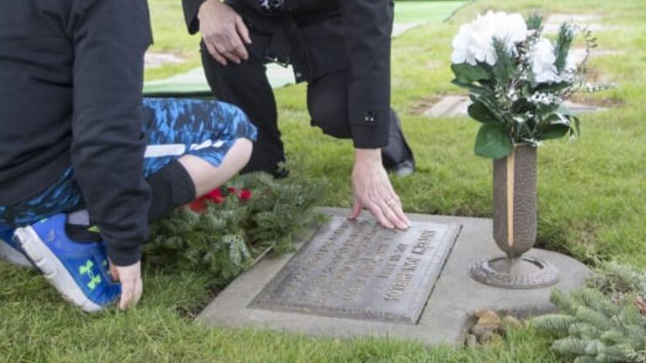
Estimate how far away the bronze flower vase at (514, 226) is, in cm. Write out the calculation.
Edge pixels: (515, 145), (540, 288)
Real span ≈ 35.4 cm
Span in pixels = √((540 − 515)² + (288 − 145)²) = 145 px
Focal length ≈ 980 px
Depth = focal length × real span ÷ span in pixels = 980 × 35.4 ÷ 145 = 239.3 cm
